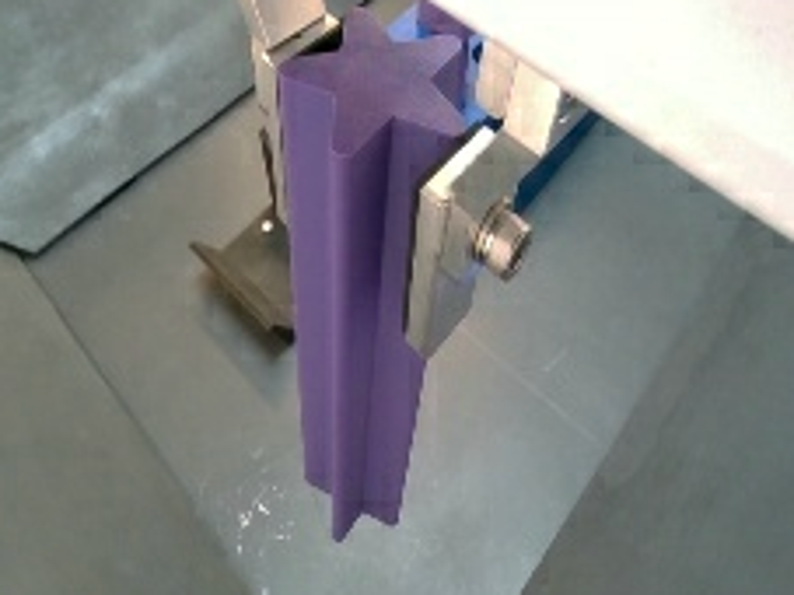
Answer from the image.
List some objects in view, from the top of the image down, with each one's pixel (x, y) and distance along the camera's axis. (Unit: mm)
1. blue plastic part: [407, 26]; 634 mm
2. black metal bracket: [253, 267]; 540 mm

